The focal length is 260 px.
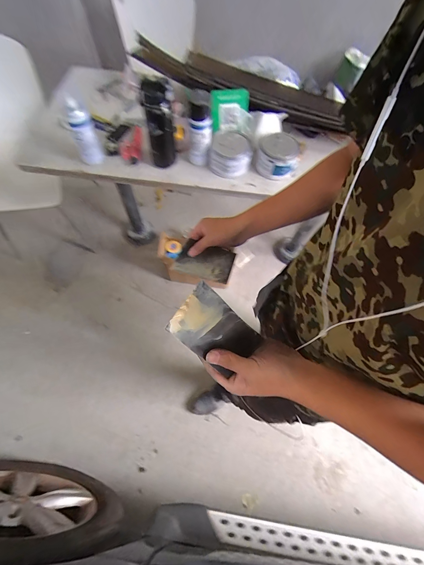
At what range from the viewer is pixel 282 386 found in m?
0.306

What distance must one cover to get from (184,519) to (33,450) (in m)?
0.728

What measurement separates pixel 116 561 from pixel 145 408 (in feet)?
2.069

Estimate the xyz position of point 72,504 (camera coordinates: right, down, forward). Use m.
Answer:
(-0.457, 0.726, 0.852)

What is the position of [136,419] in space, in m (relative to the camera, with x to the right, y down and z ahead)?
(-0.335, 0.609, 1.156)

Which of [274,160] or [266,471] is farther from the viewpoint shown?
[266,471]

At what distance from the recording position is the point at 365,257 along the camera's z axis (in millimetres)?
268

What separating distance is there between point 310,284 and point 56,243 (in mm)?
1515

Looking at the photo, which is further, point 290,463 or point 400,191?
point 290,463

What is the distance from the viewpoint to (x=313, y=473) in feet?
3.656

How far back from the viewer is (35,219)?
128.9 cm

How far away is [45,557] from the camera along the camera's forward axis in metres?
0.546

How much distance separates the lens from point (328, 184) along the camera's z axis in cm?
47.0

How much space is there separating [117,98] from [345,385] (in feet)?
4.057

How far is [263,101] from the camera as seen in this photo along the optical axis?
0.876 meters

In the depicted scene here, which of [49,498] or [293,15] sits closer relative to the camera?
[49,498]

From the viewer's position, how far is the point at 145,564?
1.859 ft

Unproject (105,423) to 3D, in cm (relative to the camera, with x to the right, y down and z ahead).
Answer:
(-45.8, 60.6, 112.3)

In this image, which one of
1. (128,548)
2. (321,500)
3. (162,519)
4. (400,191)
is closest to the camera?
(400,191)

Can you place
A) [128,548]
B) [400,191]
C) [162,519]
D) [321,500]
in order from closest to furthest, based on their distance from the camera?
[400,191] < [128,548] < [162,519] < [321,500]

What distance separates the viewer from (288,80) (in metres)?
0.933

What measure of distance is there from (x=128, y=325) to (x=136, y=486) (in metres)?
0.657

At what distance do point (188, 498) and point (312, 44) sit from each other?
6.762 feet
